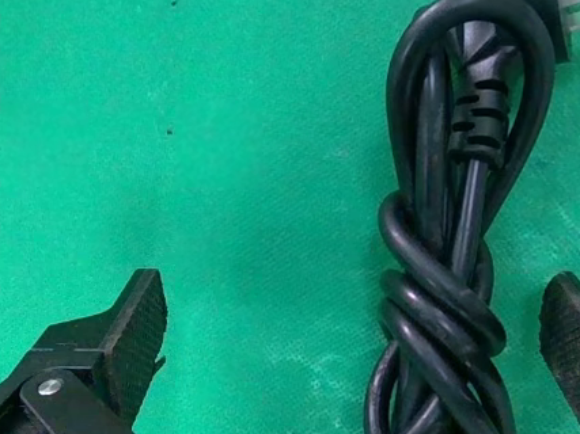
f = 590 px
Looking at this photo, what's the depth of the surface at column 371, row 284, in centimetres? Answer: 17.8 centimetres
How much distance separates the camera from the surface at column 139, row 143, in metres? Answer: 0.196 metres
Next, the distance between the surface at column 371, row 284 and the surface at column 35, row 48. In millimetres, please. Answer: 135 millimetres
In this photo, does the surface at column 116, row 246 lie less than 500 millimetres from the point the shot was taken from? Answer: yes
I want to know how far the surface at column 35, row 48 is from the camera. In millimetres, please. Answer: 204 millimetres
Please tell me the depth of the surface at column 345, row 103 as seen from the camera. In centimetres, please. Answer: 18.2 centimetres
